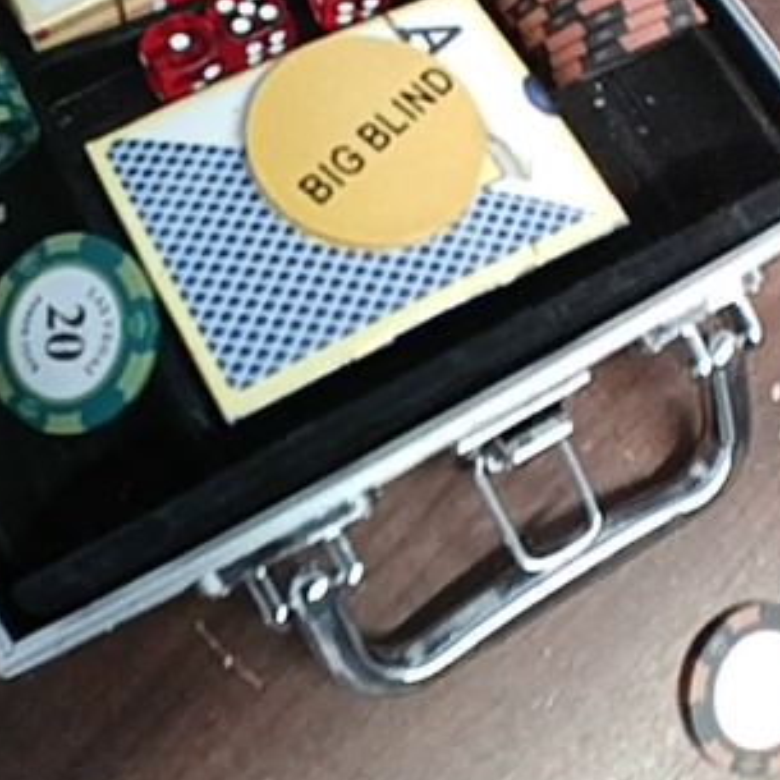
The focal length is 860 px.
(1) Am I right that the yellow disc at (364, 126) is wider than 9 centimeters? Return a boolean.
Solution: false
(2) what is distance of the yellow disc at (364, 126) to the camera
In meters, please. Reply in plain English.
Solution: The yellow disc at (364, 126) sits 0.156 meters from the camera.
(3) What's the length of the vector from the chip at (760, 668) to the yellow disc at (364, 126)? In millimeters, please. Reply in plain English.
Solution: Straight-line distance, the chip at (760, 668) to the yellow disc at (364, 126): 144 millimeters.
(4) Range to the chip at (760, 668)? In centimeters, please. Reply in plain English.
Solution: The distance between the lens and the chip at (760, 668) is 17.3 centimeters.
